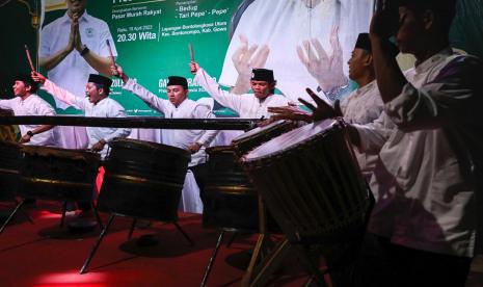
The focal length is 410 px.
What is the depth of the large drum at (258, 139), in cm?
213.1
